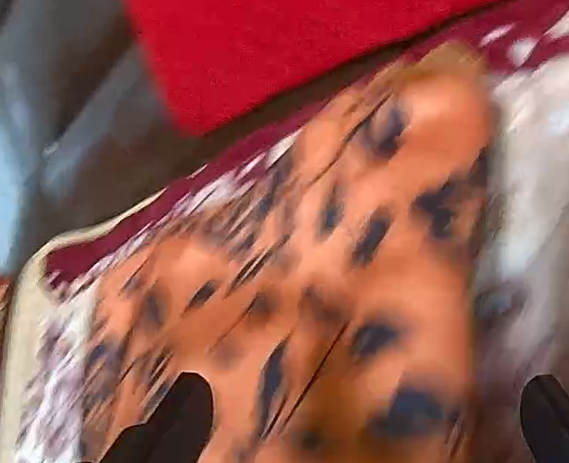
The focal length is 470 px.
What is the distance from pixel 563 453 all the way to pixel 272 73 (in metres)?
0.307

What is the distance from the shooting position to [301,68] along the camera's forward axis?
12.30 inches

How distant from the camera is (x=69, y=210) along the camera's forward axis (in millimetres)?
673

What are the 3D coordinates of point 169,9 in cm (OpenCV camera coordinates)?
(-10.2, -18.4, 35.7)

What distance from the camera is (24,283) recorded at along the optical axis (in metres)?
0.670

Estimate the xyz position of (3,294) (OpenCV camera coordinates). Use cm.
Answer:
(-54.3, 11.7, 77.8)

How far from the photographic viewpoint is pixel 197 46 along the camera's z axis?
35.7 centimetres

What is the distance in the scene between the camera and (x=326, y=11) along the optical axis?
282mm

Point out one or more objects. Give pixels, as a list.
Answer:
- garment [322, 321]

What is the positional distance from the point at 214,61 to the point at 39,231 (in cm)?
58.6

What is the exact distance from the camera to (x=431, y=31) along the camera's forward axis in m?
0.251

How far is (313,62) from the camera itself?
0.304 m

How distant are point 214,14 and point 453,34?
0.188 meters

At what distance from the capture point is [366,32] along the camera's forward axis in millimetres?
273
